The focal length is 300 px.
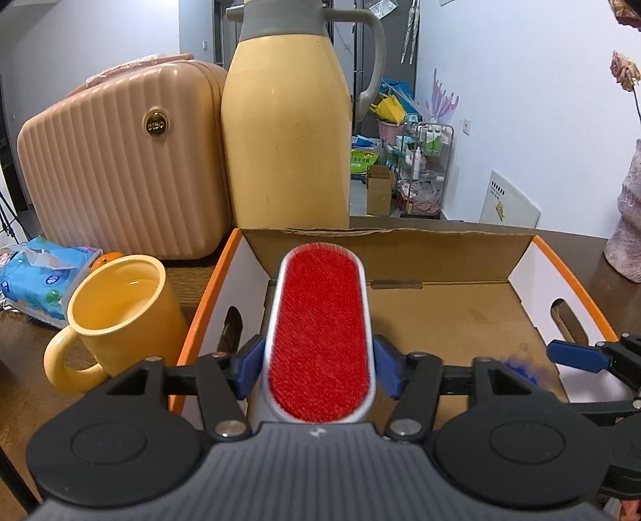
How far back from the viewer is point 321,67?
0.772ft

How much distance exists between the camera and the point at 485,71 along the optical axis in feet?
3.634

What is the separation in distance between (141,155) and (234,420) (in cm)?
29.1

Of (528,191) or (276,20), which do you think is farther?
(528,191)

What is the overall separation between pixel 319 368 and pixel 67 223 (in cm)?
39.0

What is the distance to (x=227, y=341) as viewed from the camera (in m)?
0.208

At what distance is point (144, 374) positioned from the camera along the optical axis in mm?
82

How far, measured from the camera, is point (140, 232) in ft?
1.011

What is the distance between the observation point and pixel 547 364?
0.219 metres

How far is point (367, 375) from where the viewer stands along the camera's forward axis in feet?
0.403

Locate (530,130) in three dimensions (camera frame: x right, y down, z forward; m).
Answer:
(0.833, -0.542, 0.874)

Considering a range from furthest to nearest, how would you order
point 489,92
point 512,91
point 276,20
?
point 489,92 > point 512,91 > point 276,20

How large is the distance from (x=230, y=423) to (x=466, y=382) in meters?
0.079

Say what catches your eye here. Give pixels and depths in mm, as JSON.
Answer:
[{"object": "cardboard box", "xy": [460, 320], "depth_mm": 273}, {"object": "brush", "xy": [319, 341], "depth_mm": 135}]

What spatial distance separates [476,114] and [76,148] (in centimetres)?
168.8

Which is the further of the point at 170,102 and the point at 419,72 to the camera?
the point at 419,72

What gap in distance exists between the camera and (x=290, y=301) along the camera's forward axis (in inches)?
6.07

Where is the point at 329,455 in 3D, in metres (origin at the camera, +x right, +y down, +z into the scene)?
(0.002, 0.038, 0.052)
